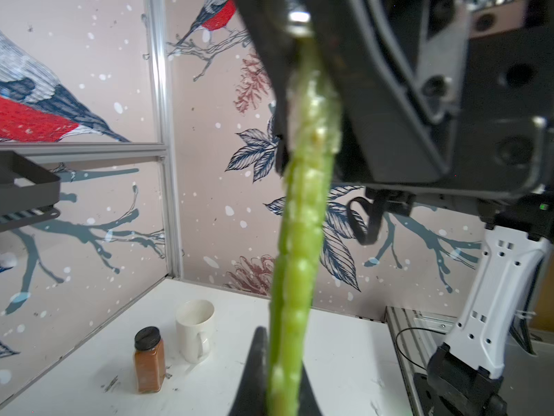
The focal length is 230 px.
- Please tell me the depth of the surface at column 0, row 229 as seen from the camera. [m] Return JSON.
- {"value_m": 0.312}
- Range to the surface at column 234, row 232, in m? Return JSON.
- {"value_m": 0.779}
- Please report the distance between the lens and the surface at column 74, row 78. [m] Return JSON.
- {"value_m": 0.506}
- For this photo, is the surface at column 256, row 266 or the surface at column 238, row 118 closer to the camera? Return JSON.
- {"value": "surface at column 238, row 118"}
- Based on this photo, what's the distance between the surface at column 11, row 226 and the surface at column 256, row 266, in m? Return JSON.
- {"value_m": 0.582}
